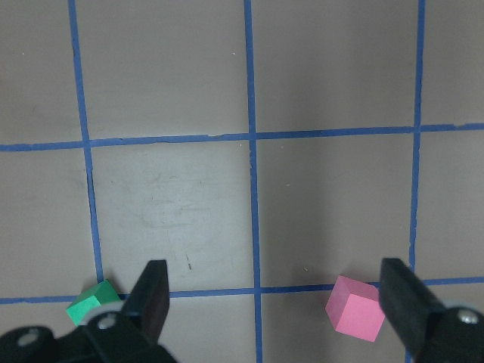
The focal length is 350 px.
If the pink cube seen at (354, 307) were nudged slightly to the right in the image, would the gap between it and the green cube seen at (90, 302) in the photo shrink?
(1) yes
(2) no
(2) no
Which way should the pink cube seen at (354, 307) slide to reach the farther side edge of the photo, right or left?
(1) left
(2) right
(1) left
